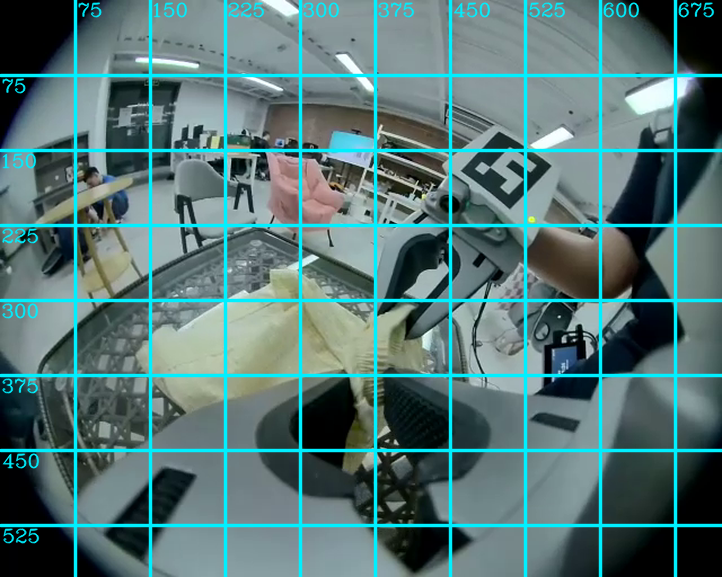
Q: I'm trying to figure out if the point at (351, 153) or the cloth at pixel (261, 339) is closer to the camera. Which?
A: the cloth at pixel (261, 339)
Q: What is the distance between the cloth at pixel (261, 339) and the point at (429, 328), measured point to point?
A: 18.9 cm
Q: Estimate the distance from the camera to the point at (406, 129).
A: 298.9 cm
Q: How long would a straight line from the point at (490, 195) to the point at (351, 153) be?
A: 445.4 cm
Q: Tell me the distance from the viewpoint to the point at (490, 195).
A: 10.3 cm
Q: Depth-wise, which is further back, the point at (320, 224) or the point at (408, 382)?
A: the point at (320, 224)
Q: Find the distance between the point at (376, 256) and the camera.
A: 217.1 cm
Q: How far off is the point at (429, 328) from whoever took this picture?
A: 13.8 cm
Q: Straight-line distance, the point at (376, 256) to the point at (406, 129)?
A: 338.4 cm
